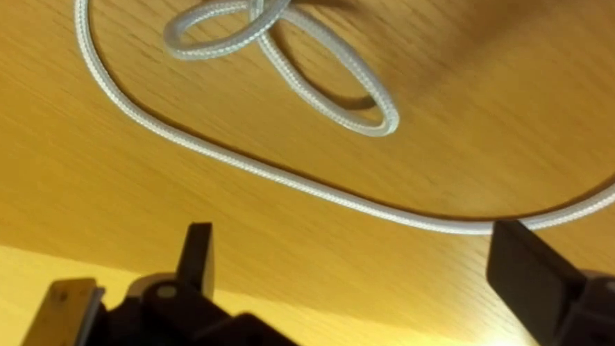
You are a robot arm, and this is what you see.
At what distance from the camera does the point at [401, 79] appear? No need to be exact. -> About 0.23 meters
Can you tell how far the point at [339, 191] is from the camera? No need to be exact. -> About 0.27 meters
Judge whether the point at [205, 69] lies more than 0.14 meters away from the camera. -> Yes
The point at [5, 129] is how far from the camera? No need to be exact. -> About 0.27 meters
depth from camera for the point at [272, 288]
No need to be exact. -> About 0.32 meters
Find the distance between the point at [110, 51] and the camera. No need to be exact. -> About 0.23 meters
